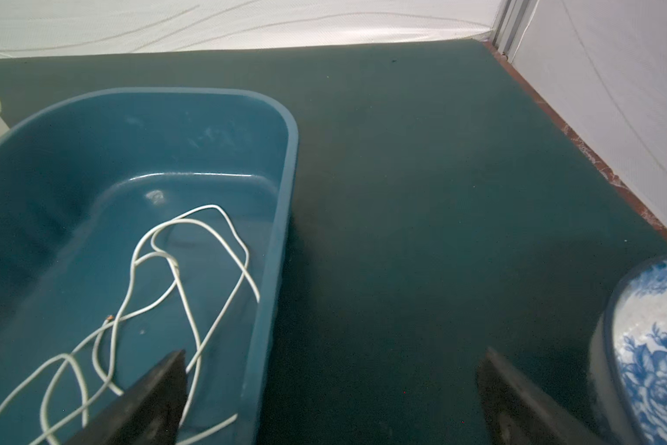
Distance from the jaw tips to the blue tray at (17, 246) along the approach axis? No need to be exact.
Approx. 8 centimeters.
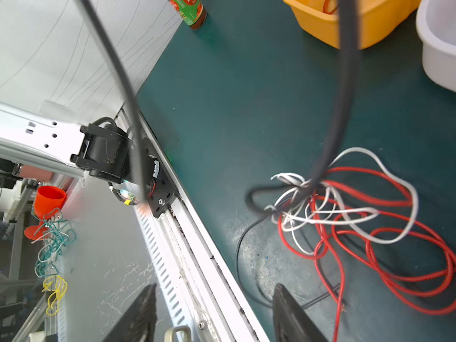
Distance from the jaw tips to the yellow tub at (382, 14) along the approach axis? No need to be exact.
Approx. 19 centimeters.
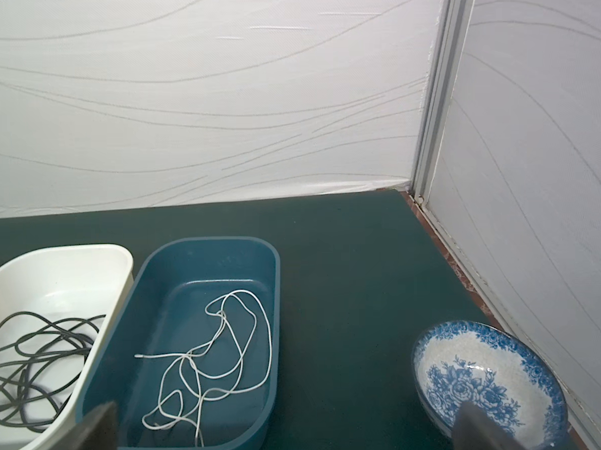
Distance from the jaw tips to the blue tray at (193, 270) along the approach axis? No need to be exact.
Approx. 32 centimeters.
